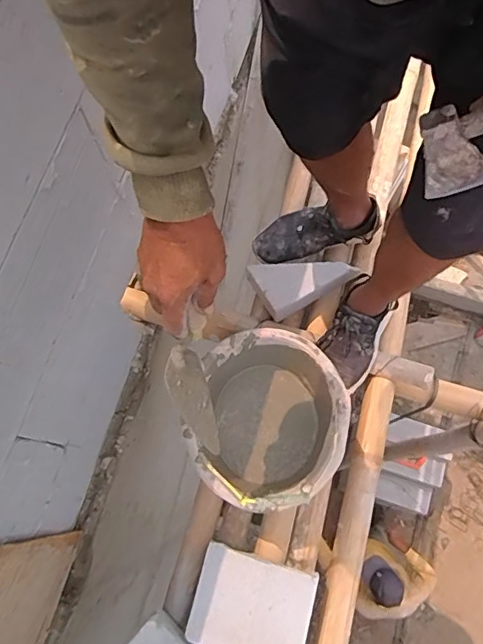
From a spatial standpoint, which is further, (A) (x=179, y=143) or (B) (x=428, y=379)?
(B) (x=428, y=379)

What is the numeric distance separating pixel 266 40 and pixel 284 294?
0.510 m

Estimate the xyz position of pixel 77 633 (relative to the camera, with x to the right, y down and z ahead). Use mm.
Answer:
(-428, 815, 1332)

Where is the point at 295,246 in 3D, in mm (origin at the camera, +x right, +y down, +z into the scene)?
(119, -166, 1123)

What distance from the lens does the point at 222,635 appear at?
86.3 cm

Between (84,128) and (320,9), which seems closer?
(320,9)

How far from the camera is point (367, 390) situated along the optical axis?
1066mm

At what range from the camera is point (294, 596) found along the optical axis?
0.871m

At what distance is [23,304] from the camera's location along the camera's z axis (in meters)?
0.647

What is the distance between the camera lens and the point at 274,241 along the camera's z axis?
3.707ft

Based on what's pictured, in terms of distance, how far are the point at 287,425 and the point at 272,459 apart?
2.68 inches

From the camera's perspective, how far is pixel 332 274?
1070 millimetres

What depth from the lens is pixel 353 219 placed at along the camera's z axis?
3.506 ft

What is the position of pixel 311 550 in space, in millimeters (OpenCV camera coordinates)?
(134, 440, 979)

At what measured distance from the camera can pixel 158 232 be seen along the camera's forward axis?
480mm

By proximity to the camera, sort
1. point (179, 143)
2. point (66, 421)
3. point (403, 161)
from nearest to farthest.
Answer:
1. point (179, 143)
2. point (66, 421)
3. point (403, 161)

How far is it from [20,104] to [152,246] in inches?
8.84

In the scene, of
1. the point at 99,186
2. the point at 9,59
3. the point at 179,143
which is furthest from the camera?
the point at 99,186

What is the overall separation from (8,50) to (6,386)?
1.287 ft

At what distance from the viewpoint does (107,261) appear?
0.879 m

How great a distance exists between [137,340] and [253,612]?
0.596 metres

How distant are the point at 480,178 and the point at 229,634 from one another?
80.5 cm
